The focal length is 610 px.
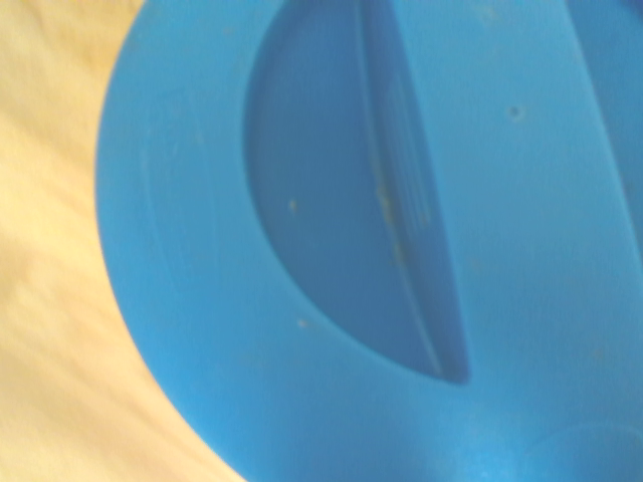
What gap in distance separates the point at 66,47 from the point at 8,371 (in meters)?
0.202

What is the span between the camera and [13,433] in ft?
1.261

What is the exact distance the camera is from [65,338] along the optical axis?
1.258ft

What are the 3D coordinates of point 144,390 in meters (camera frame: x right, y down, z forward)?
(-0.114, 0.099, 0.392)

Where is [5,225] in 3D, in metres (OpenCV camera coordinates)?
(-0.195, -0.006, 0.378)

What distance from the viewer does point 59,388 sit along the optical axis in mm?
386

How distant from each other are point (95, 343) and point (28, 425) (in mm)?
66

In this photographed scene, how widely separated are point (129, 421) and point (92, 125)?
18.9cm

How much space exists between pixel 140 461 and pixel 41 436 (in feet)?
0.206

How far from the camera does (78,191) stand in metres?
0.385

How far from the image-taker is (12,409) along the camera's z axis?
383mm

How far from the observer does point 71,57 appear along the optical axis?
0.375m

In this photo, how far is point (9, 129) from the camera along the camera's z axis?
375mm

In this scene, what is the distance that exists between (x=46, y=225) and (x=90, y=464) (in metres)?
0.155

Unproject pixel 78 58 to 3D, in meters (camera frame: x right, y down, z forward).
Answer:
(-0.149, -0.108, 0.376)

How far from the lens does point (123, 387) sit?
39.1 cm

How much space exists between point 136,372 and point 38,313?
6.9 cm

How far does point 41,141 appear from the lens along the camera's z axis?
378 mm
